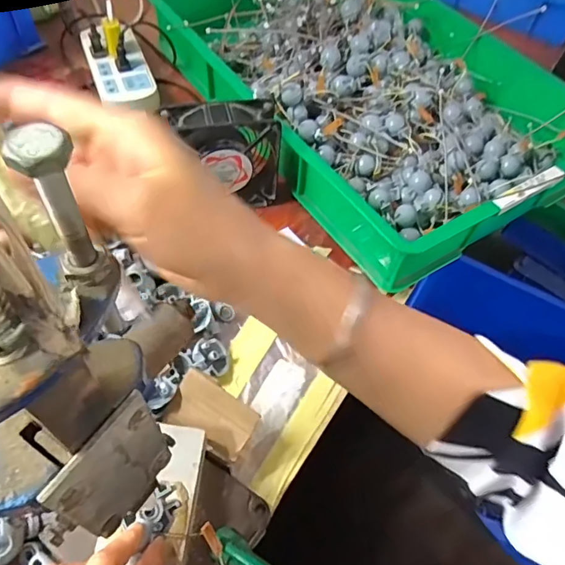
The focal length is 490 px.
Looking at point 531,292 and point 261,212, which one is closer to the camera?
point 261,212

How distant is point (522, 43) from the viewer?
1.006 metres

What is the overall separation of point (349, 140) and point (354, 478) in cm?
39.5

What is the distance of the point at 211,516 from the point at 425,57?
2.306 feet

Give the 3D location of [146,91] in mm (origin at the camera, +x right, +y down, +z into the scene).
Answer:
(-189, -264, 682)

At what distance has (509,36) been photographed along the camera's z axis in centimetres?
101.0

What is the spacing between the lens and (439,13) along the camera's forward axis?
30.58 inches

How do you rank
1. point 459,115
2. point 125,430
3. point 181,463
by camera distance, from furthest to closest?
point 459,115 → point 181,463 → point 125,430

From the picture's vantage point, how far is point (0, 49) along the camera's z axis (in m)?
0.736

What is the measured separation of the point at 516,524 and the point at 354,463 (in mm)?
259

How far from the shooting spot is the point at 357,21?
714mm

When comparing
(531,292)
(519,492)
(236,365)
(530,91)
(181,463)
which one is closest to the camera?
(519,492)

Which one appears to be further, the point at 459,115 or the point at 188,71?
the point at 188,71

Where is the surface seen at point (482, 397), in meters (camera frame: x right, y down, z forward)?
(0.111, 0.064, 0.268)

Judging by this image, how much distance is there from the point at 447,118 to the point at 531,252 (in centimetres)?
67.0

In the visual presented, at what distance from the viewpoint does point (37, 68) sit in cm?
76.2

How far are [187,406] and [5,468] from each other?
8.75 inches

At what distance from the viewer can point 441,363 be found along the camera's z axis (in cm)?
27.0

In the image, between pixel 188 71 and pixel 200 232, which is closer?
pixel 200 232

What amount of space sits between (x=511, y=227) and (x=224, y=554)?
42.89 inches

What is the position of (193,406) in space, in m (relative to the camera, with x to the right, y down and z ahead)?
(-0.073, 0.102, 0.394)

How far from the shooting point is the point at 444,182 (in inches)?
22.08

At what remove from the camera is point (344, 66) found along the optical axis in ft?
2.183
